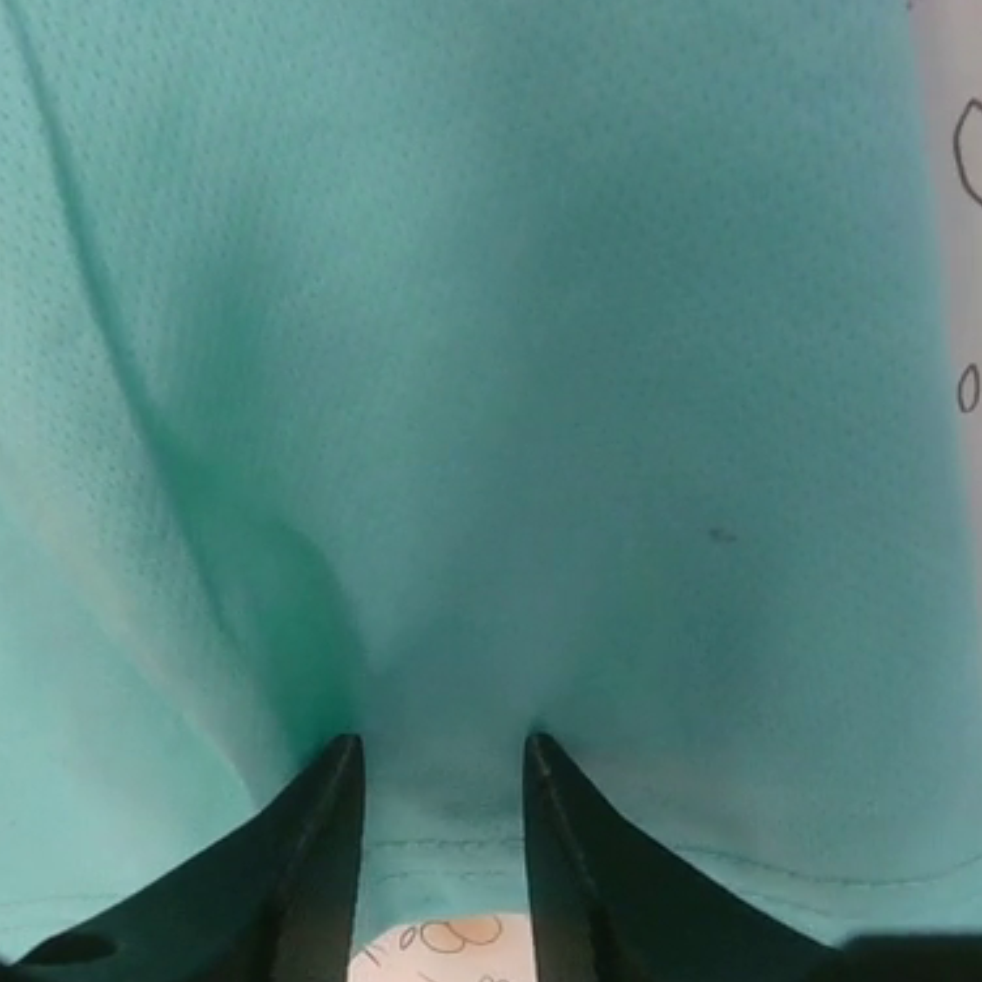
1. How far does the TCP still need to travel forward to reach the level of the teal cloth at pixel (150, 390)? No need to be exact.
23 mm along the approach axis.
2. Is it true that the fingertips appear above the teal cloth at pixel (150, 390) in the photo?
No.
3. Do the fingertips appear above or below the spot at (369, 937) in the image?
In the image, the fingertips are above the spot at (369, 937).
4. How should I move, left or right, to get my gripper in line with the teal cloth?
Left!
